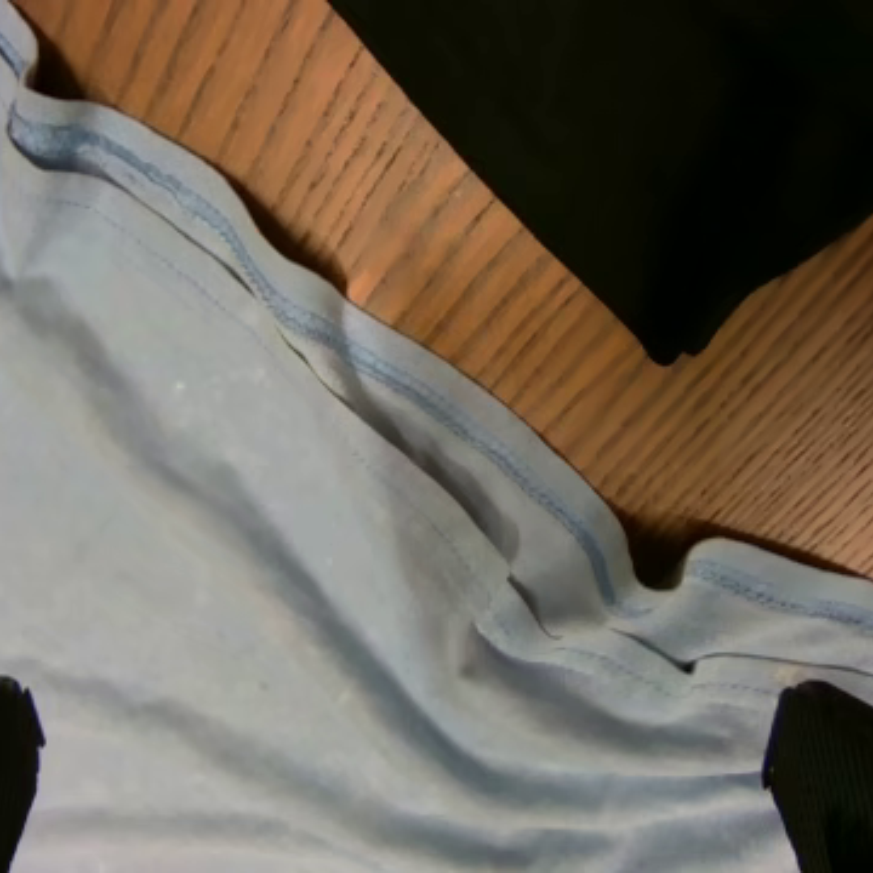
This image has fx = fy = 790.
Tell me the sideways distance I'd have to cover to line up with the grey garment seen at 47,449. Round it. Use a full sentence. Measured left/right from the fingertips, the grey garment seen at 47,449 sits 11 cm to the left.
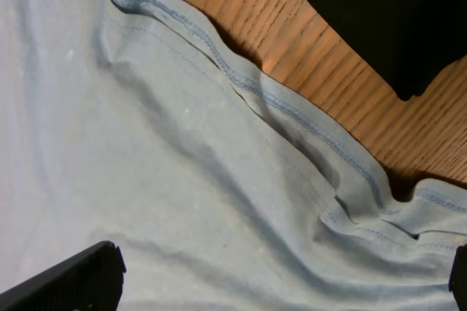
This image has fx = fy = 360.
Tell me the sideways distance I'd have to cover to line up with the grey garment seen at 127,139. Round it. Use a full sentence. Measured left/right from the fingertips, the grey garment seen at 127,139 sits 11 cm to the left.
